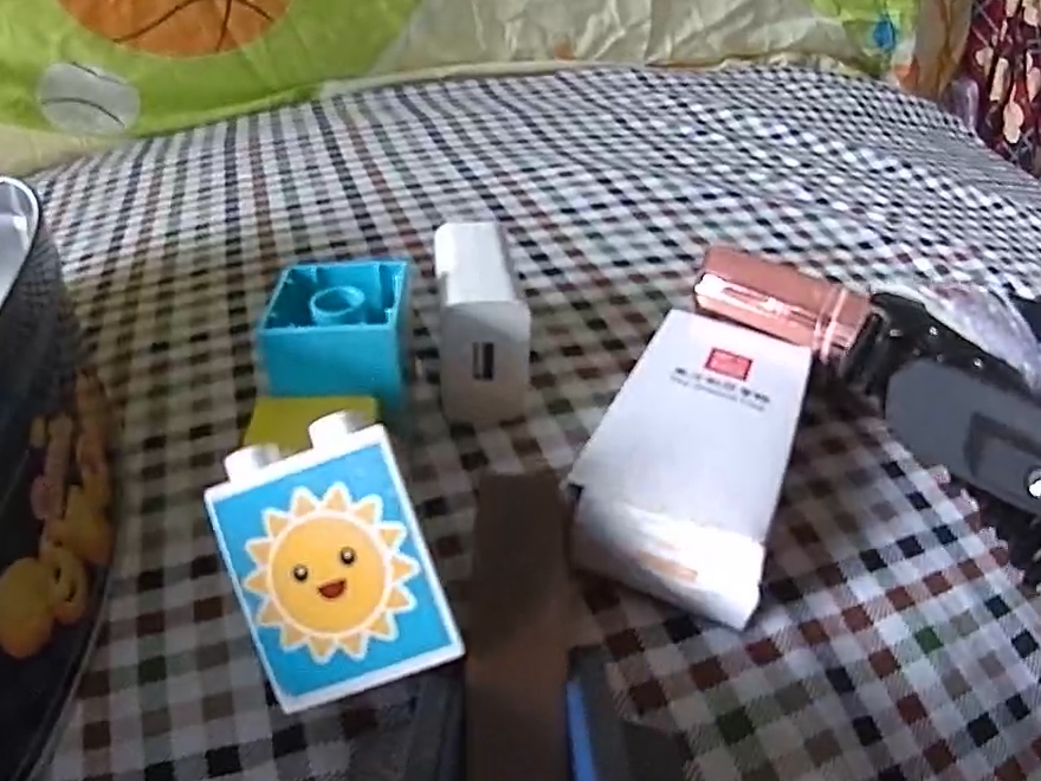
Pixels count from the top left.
Prompt: Work out which of the white charger seen at (483, 336) and the blue block seen at (335, 342) is closer to the camera.
Response: blue block

Prompt: Now determine: the flat brown strip seen at (518, 579) or the rose-gold case seen at (784, 301), which is farther from the camera?
Response: rose-gold case

Prompt: the depth at the white carton seen at (690, 460), in centimeters? Just the number.
Response: 14.5

Prompt: Width across the white carton seen at (690, 460), please. I need it in centimeters. Just the number.
Response: 4.1

